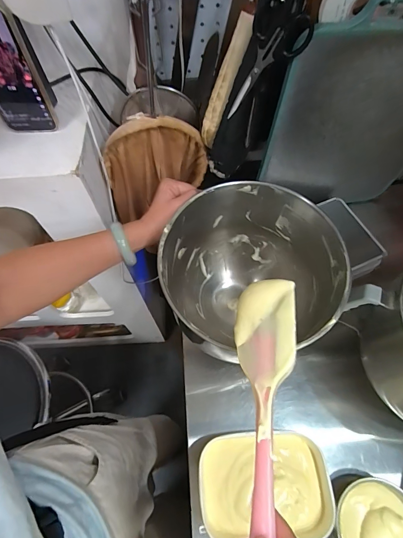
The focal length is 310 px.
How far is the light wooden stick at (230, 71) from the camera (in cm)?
46.4
